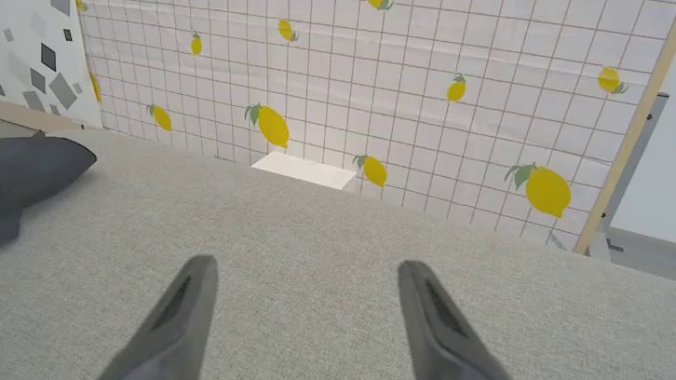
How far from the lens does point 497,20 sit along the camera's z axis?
0.813 m

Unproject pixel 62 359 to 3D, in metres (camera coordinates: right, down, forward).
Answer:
(-0.165, 0.102, 0.253)

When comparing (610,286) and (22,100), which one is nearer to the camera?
(610,286)

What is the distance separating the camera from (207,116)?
1125 mm

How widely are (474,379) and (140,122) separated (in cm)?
129.4

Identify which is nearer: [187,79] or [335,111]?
[335,111]

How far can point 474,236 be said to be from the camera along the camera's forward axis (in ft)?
1.421

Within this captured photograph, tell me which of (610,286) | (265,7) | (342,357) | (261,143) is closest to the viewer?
(342,357)

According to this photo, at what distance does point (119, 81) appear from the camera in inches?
46.74

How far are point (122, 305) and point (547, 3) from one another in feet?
2.533

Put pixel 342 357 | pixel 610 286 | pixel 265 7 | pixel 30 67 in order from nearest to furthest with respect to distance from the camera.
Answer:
pixel 342 357 < pixel 610 286 < pixel 265 7 < pixel 30 67

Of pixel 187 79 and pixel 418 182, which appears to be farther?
pixel 187 79

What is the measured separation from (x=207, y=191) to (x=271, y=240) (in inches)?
4.39

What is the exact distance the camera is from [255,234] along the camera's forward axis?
388 millimetres

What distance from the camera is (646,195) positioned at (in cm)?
101.0

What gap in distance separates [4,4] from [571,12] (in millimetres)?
1399

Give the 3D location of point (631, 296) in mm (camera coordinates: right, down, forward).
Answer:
(228, 84, 372)

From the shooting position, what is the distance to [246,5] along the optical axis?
3.172 feet

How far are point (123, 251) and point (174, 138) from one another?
91.4 centimetres

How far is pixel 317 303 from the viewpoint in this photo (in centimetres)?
31.5

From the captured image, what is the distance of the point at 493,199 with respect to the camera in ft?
3.082

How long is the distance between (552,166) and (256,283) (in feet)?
2.328

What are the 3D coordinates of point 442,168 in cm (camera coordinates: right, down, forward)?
(20.8, -4.1, 95.3)
